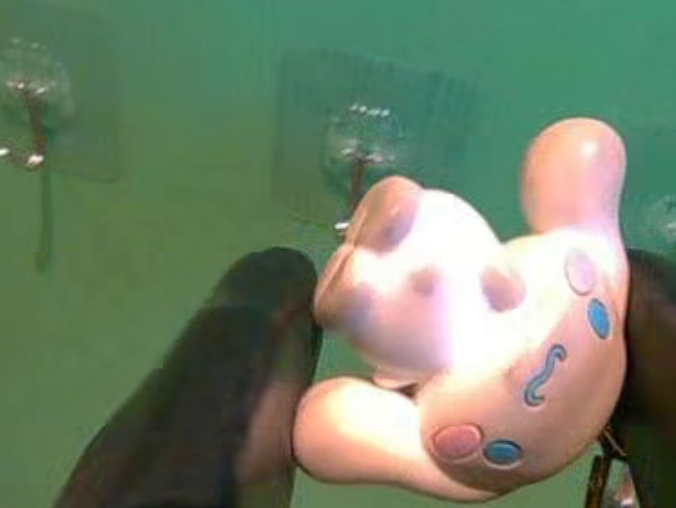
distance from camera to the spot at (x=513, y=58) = 18.5 cm
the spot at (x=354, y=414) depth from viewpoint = 8.5 cm
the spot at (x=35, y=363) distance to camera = 31.6 cm
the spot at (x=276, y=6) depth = 19.5 cm
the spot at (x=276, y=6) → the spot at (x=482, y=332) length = 13.8 cm
